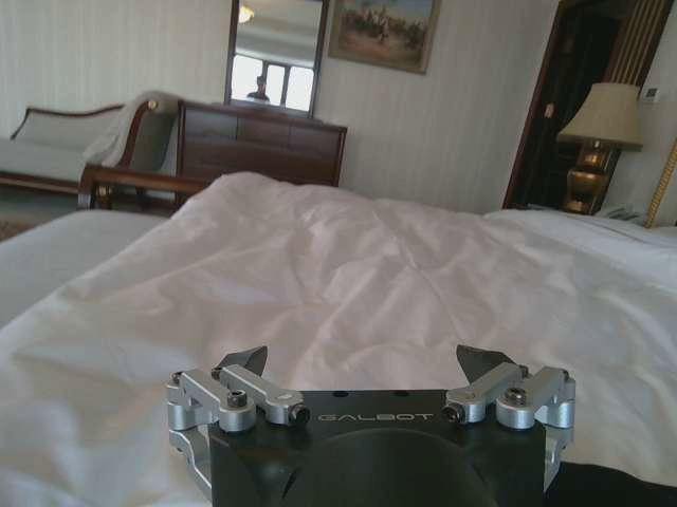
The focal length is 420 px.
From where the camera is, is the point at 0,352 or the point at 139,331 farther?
the point at 139,331

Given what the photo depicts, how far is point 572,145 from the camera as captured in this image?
11.105 ft

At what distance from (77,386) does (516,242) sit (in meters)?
1.108

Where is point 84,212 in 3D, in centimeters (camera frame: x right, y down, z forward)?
(-86.5, -15.6, 139.5)

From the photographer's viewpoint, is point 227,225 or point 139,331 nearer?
point 139,331

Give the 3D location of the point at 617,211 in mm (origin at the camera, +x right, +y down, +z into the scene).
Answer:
(1448, -249, 2174)

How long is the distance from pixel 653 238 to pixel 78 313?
4.528 feet

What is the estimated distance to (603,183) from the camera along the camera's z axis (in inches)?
94.02

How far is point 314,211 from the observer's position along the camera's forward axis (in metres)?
1.112

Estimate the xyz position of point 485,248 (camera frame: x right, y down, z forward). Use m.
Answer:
(0.350, -0.025, 1.015)

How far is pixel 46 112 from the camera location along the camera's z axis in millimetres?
3083

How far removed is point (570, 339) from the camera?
0.570 meters

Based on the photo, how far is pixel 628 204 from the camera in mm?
2403

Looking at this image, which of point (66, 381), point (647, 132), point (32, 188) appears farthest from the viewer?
point (32, 188)

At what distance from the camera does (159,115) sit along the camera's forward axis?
2.743 metres

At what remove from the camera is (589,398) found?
1.425ft

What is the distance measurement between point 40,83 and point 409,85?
9.279 feet

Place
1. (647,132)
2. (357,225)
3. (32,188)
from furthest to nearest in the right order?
1. (32,188)
2. (647,132)
3. (357,225)

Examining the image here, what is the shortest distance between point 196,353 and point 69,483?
15.4cm

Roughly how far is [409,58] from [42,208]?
2.917 m

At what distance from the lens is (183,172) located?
2938mm

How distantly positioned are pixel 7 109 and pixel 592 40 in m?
4.483

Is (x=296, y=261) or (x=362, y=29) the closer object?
(x=296, y=261)
